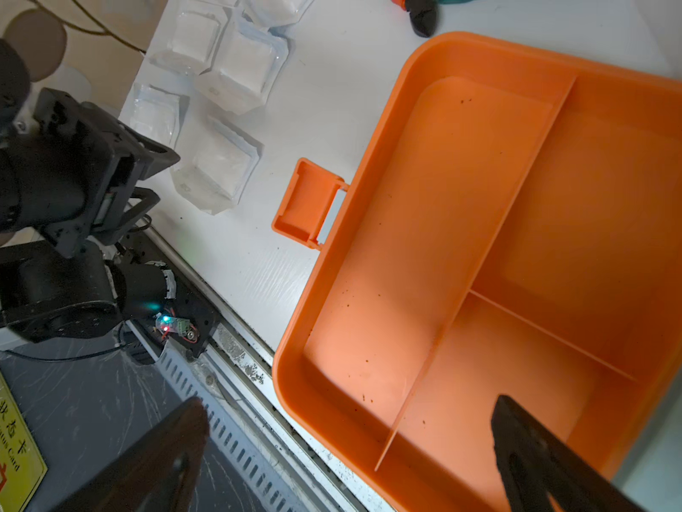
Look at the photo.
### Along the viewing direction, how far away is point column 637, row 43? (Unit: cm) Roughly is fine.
21 centimeters

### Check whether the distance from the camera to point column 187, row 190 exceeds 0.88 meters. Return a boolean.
false

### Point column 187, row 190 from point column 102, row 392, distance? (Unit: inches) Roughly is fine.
12 inches

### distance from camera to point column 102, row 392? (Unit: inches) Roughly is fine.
16 inches

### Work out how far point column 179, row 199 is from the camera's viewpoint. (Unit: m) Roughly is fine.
0.38 meters

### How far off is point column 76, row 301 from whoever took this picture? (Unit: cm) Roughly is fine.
26 centimeters

